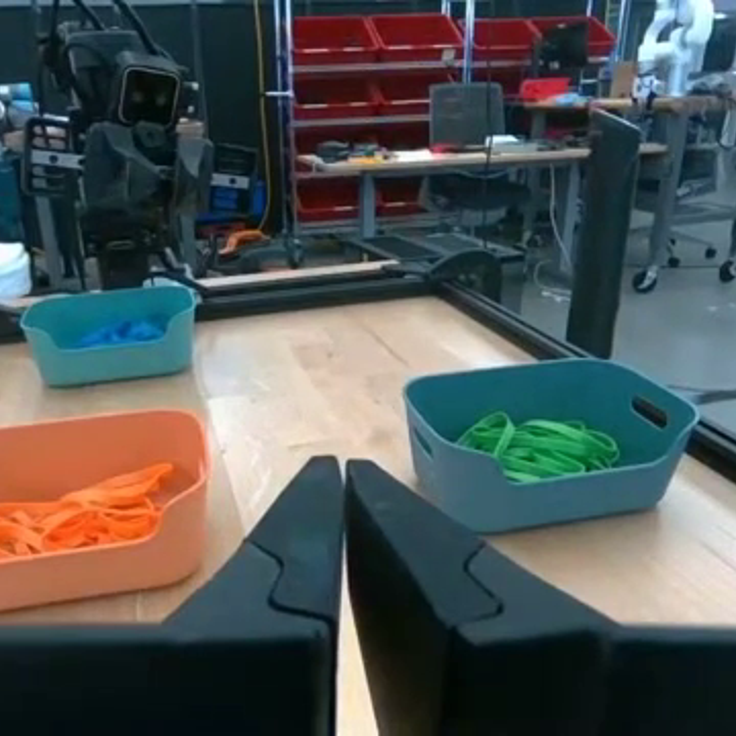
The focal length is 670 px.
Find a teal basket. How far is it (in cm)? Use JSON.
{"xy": [585, 389], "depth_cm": 44.2}
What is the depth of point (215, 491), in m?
0.42
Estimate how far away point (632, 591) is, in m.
0.32
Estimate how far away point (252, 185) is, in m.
0.55
